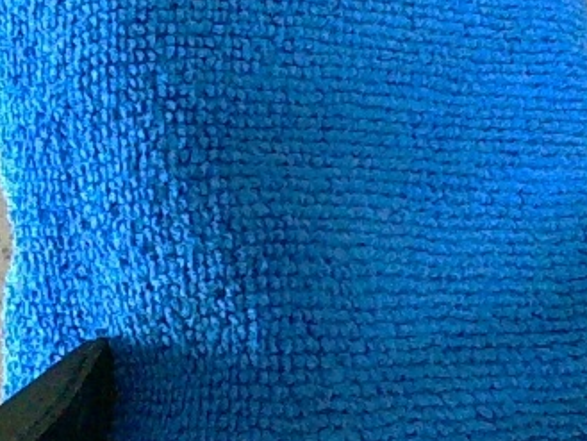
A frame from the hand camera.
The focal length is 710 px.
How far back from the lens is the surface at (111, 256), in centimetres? 10 centimetres
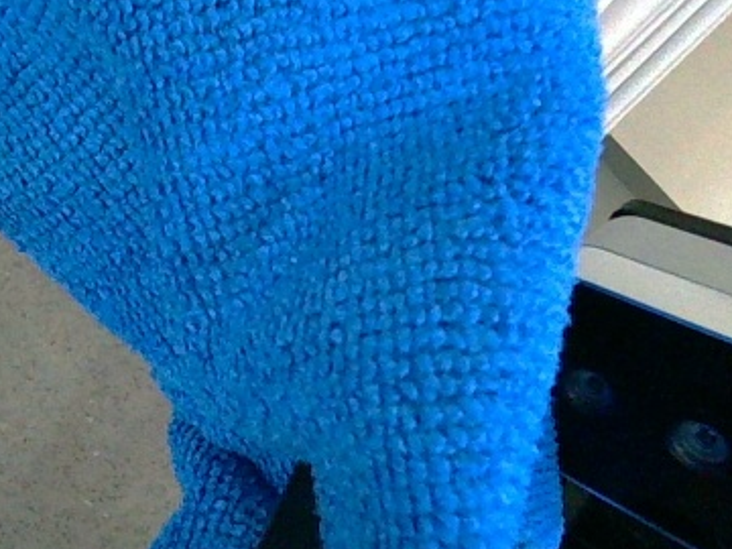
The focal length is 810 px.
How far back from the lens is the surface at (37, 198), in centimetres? 10 centimetres
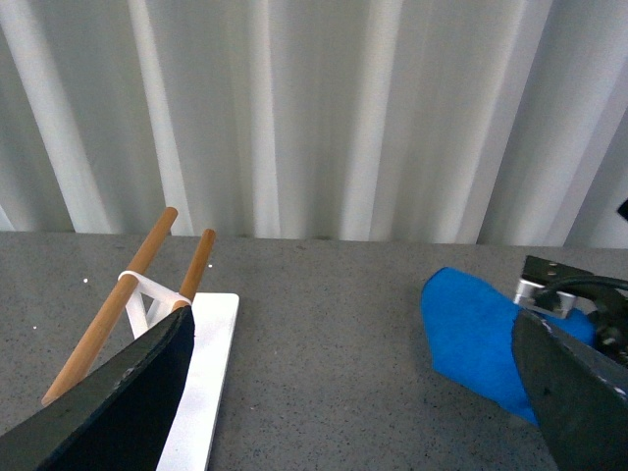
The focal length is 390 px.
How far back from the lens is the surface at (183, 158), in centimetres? 57 centimetres
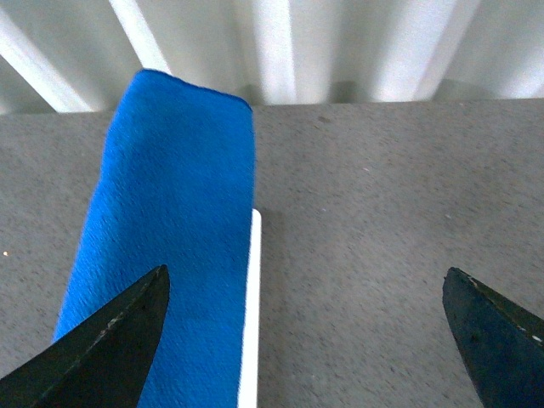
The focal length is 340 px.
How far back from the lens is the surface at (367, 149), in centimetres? 41 centimetres
